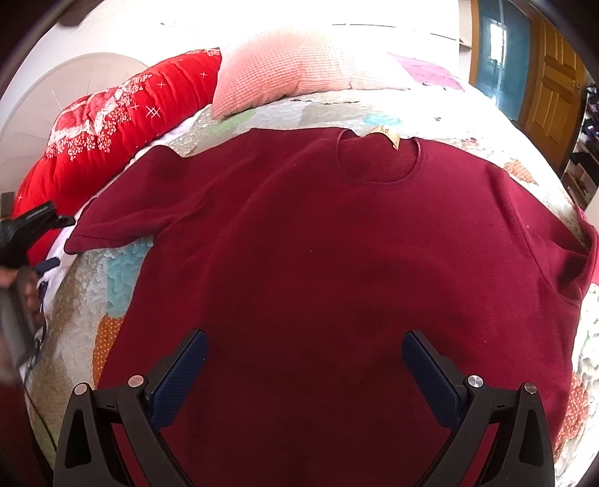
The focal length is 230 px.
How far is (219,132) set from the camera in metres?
0.321

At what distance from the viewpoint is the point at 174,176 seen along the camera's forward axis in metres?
0.216

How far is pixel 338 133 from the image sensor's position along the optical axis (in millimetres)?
227

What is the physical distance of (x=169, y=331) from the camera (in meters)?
0.132

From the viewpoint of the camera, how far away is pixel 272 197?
0.585 ft

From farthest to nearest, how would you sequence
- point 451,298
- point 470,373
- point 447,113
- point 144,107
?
point 144,107 > point 447,113 > point 451,298 > point 470,373

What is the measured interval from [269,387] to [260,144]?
0.235 meters

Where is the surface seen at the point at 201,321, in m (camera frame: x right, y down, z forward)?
(-0.061, 0.035, 0.130)

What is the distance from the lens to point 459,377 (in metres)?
0.064

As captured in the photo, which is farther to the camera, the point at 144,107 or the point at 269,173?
the point at 144,107

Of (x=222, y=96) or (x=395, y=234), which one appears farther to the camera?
(x=222, y=96)

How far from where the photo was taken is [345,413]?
9.8cm

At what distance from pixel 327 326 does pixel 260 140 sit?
8.45 inches

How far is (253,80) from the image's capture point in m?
0.300

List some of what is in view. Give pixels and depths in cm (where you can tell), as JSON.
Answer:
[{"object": "red duvet", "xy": [124, 116]}, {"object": "pink pillow", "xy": [300, 71], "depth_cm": 30.4}, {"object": "quilt", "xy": [112, 285], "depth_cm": 18.1}]

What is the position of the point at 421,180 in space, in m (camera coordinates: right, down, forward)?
(0.110, -0.078, 0.180)

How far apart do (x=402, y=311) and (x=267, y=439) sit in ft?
0.340

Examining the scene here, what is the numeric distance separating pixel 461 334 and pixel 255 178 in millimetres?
206
